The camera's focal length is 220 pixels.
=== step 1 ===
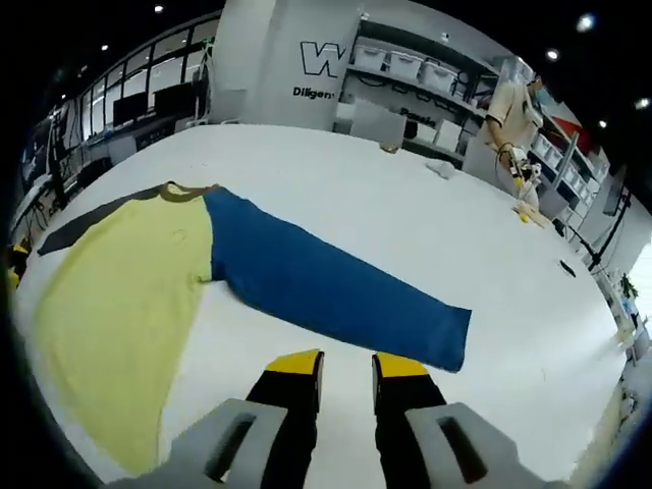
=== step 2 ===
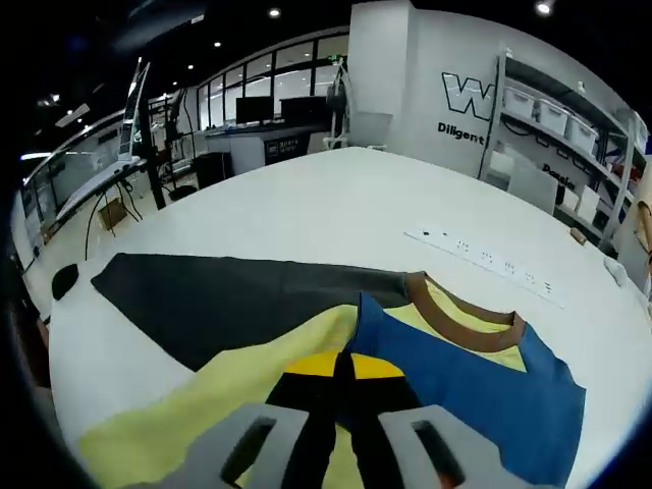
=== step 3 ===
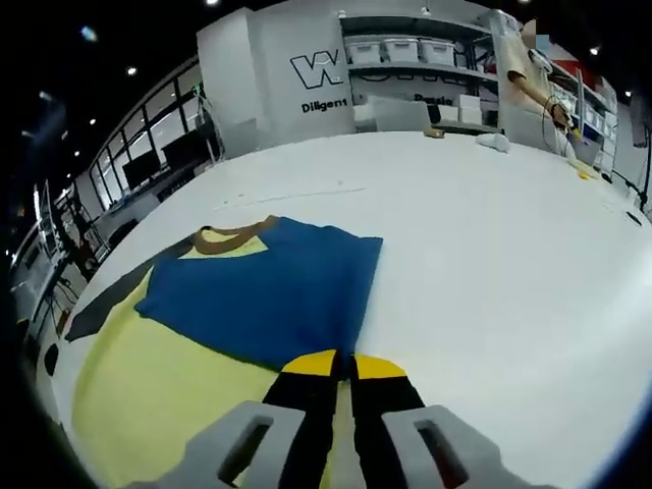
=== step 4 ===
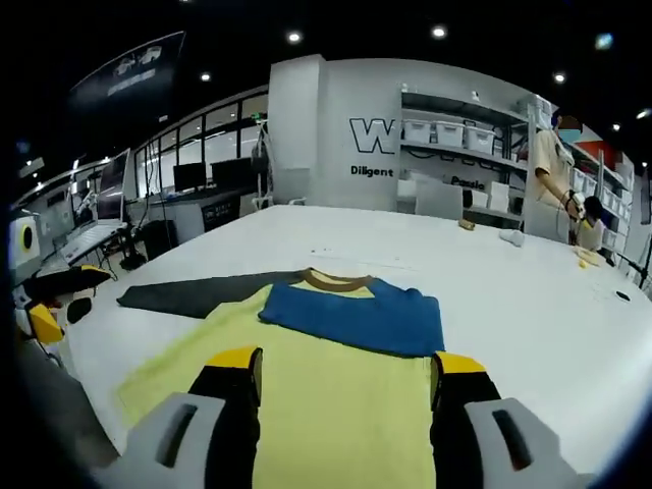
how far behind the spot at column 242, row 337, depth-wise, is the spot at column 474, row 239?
about 17.0 inches
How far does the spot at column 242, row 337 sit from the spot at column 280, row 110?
about 109.5 inches
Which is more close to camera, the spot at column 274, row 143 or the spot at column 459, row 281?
the spot at column 459, row 281
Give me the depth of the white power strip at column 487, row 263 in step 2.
about 10.0 inches
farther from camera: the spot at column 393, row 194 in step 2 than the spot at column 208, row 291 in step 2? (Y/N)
Y
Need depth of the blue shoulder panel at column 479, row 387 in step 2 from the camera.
about 4.5 inches
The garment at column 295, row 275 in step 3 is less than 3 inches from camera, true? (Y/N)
N
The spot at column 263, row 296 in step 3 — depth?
about 6.8 inches
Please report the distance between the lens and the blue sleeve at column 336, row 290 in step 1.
about 8.9 inches
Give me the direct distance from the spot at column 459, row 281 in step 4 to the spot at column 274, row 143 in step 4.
about 103.5 inches
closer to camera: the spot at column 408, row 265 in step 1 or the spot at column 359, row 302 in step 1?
the spot at column 359, row 302 in step 1
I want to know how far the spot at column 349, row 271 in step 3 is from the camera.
about 6.9 inches
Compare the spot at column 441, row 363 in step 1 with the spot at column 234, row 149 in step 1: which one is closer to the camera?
the spot at column 441, row 363 in step 1
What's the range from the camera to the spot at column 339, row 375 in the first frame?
about 6.4 inches
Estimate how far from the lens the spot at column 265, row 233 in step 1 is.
about 10.6 inches
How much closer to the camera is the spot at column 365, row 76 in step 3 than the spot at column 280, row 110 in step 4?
18.3 inches
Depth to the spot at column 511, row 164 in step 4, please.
about 59.2 inches
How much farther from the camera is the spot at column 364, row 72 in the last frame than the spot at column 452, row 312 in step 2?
72.3 inches
